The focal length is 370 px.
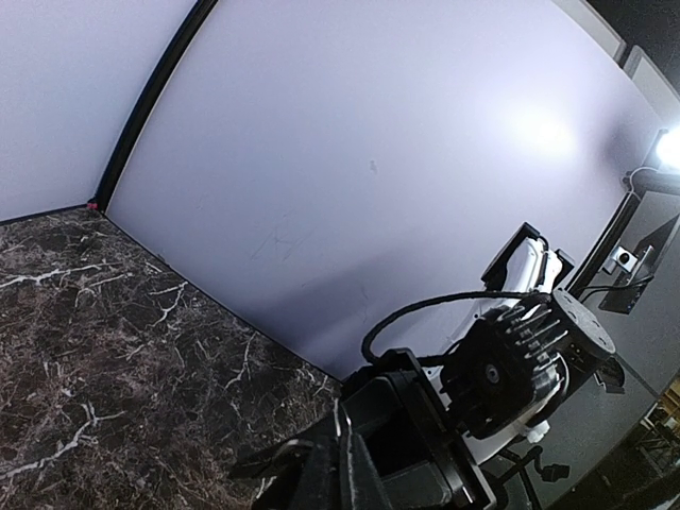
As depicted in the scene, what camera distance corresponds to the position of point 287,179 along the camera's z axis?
71.2 centimetres

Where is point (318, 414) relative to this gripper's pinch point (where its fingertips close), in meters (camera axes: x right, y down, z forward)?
(-0.024, 0.220, 0.501)

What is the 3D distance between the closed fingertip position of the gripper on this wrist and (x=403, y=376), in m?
0.091

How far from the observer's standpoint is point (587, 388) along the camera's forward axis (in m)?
0.894

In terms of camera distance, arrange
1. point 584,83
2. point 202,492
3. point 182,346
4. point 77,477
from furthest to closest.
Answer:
point 584,83, point 182,346, point 202,492, point 77,477

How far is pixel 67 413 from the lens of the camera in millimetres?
307

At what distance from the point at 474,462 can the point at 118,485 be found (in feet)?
1.132

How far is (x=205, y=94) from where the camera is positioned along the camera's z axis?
691mm

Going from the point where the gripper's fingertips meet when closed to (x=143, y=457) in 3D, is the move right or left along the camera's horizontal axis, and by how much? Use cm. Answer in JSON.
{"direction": "left", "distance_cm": 21.3}

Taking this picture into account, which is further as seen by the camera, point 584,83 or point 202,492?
point 584,83

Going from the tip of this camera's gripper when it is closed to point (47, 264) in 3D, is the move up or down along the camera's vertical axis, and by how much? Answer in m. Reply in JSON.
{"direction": "up", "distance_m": 0.042}

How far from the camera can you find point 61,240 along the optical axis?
21.00 inches

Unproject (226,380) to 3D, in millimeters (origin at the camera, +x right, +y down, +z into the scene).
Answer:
(-163, 194, 534)

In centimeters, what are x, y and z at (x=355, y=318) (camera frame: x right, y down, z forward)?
(5.1, 12.9, 75.8)

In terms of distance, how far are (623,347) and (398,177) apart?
3.019 feet

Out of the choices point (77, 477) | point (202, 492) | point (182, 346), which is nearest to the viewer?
point (77, 477)

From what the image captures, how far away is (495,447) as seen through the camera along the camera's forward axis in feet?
0.615

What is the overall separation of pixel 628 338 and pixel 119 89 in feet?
4.944

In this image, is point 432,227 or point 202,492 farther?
point 432,227

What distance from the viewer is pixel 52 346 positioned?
0.364 metres

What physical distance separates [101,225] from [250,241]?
0.328 meters

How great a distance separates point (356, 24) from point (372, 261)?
48.3 centimetres

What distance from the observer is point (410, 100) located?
648 mm

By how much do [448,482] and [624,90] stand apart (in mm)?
879

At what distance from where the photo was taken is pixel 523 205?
0.664 metres

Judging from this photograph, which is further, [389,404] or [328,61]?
[328,61]

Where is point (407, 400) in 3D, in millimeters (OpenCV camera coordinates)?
(37, 69, 165)
